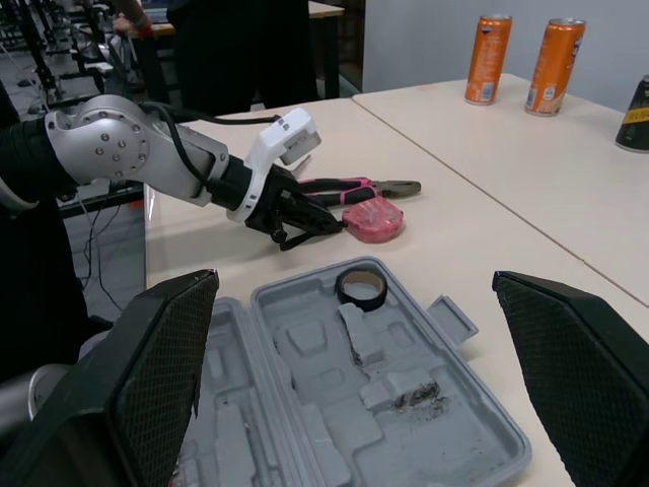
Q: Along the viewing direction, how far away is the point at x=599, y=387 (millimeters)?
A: 65 millimeters
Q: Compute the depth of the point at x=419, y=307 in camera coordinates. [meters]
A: 0.305 meters
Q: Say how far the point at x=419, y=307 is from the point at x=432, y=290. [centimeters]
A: 4.7 centimeters
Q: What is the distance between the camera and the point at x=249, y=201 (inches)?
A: 13.6 inches
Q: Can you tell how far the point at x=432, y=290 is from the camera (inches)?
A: 13.6 inches
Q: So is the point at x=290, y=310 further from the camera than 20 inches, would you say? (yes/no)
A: no
